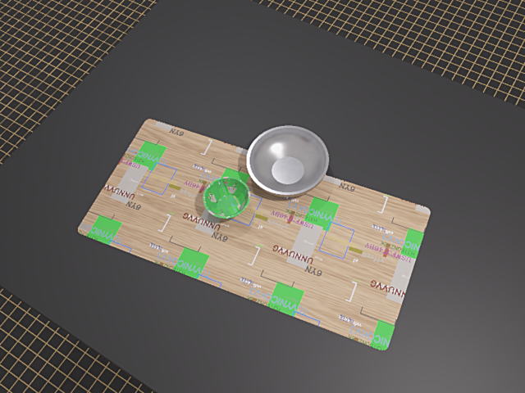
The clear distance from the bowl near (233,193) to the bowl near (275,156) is 1.5 cm.
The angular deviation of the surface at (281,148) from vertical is 63°.
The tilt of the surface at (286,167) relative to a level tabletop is 0°.
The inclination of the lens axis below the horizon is 61°.
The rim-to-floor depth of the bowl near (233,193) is 3.0 cm.
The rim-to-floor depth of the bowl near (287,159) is 3.8 cm.
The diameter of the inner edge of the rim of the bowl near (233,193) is 7.6 cm.
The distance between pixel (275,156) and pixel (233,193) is 10.9 cm.
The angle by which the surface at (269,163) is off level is 22°.
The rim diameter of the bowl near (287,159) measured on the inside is 13.6 cm.
